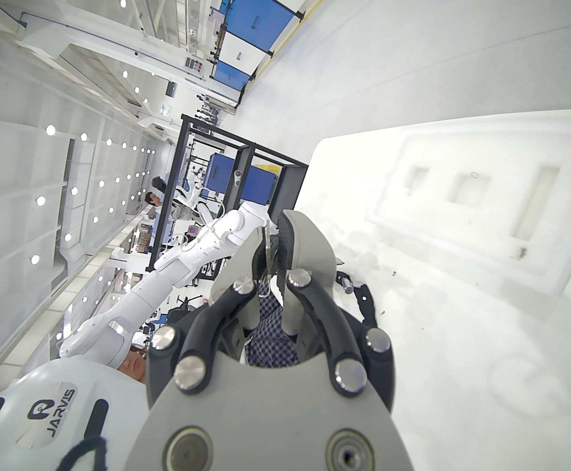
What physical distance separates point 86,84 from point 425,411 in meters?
5.52

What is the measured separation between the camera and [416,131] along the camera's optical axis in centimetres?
39.8

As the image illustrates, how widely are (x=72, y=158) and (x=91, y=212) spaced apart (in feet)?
5.43

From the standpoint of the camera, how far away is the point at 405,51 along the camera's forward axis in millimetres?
1280

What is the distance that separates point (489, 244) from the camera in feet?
0.88

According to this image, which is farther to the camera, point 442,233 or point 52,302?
point 52,302

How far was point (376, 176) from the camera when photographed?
0.50 m

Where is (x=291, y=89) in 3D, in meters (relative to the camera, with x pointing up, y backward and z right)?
(1.911, -2.926, 0.195)

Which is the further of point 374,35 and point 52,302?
point 52,302

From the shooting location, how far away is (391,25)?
143.0 centimetres

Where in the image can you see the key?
[267, 249]

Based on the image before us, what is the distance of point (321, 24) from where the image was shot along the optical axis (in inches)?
98.68

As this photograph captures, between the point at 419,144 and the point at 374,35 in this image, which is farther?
the point at 374,35

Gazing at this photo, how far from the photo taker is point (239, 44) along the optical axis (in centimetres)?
411.7

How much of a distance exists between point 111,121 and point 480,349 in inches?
273.24

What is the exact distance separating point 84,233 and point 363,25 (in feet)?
22.13

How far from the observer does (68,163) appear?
4.05 metres

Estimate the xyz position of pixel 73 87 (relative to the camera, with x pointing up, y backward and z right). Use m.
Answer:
(2.478, -3.502, -3.617)
